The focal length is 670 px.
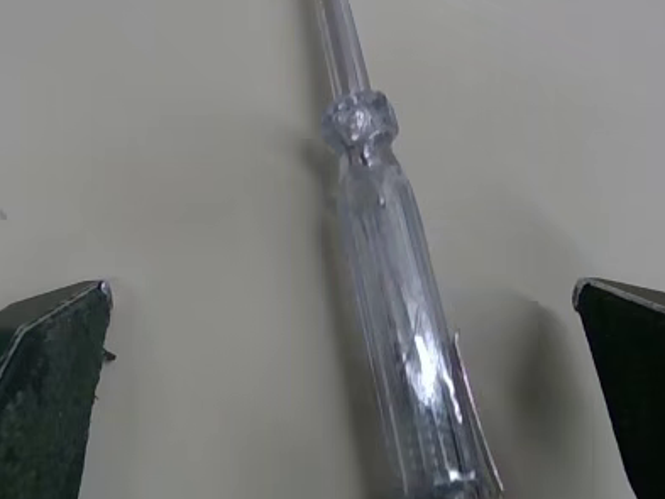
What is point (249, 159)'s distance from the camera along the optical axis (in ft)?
0.40

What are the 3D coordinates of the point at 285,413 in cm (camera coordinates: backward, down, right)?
(-10.6, 2.6, -0.8)

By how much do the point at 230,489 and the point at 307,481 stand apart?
0.01 meters

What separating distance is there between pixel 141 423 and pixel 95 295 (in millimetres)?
23

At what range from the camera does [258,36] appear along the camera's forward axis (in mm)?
132

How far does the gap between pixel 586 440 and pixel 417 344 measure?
3.3cm

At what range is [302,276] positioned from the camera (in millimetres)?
114

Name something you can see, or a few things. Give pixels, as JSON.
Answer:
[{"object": "slim clear-plastic screwdriver", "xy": [401, 312]}]

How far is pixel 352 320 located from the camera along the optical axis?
11.1cm

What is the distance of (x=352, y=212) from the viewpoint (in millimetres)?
109

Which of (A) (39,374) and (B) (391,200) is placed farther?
(B) (391,200)

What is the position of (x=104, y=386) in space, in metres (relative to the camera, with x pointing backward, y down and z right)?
(-0.105, 0.022, -0.037)

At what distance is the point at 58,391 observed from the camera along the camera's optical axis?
0.08m

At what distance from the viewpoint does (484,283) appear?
0.12 metres

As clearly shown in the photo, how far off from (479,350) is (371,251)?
2.6 centimetres

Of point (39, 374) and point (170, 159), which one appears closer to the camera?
point (39, 374)

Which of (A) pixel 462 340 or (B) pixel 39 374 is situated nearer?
(B) pixel 39 374

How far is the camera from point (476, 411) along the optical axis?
0.10 meters
